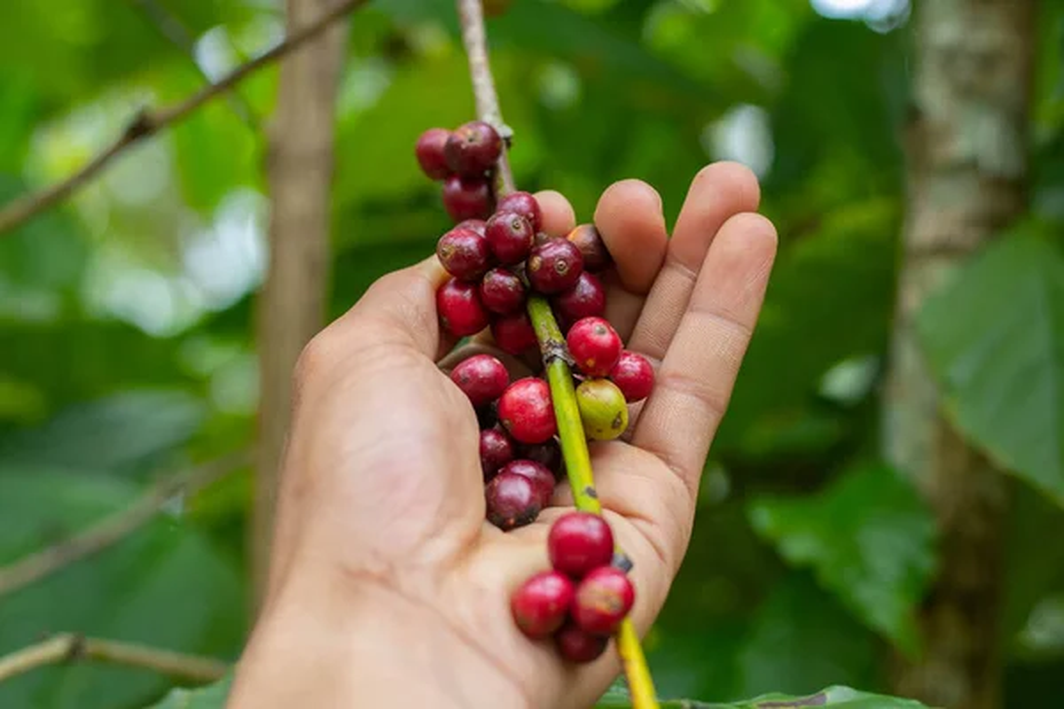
A grasp on the red coffee cherry at column 603, row 599 requires a jaw opening of about 0.013 m.
Between the coffee cherry cluster at column 513, row 440 and the red coffee cherry at column 603, row 599, the one closer to the camera is the red coffee cherry.
